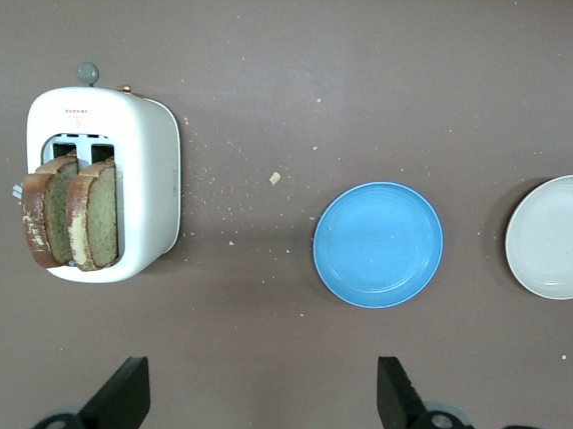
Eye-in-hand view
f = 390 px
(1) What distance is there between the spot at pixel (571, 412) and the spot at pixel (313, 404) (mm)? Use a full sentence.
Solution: The actual distance between the spot at pixel (571, 412) and the spot at pixel (313, 404) is close to 453 mm.
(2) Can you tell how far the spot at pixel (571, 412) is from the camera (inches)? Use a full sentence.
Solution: The spot at pixel (571, 412) is at a depth of 26.3 in.
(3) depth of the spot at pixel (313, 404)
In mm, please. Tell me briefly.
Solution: The spot at pixel (313, 404) sits 659 mm from the camera.
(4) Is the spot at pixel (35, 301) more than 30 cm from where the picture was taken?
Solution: Yes
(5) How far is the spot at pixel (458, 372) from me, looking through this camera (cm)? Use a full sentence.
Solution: The camera sees the spot at pixel (458, 372) at a depth of 65.2 cm.
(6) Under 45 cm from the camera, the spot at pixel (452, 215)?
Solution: No
